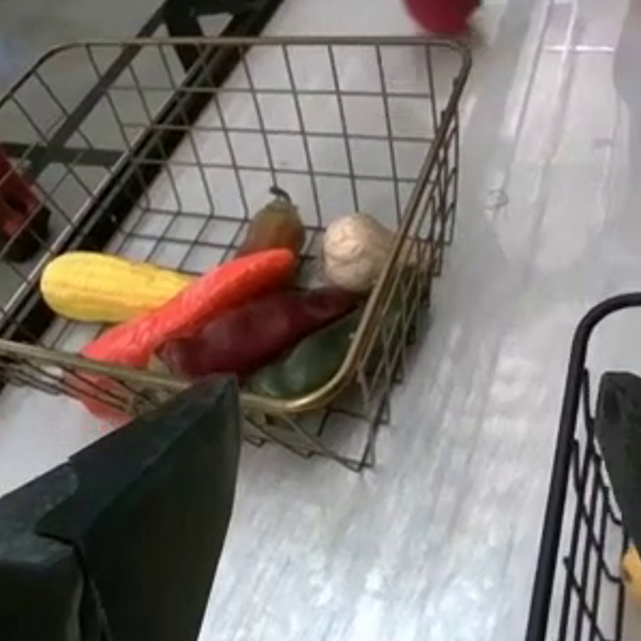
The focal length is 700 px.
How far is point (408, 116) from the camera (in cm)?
52.4
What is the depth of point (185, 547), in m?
0.082
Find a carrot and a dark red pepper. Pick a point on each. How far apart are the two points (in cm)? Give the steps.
Carrot: pixel (258, 271), depth: about 37.9 cm
Dark red pepper: pixel (258, 331), depth: about 34.9 cm
Offset across the image: about 3.1 cm
Depth offset = 37.9 - 34.9 = 3.0 cm
Straight-line distance = sqrt(offset across the image^2 + depth offset^2) = sqrt(3.1^2 + 3.0^2) = 4.3 cm
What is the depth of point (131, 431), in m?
0.083
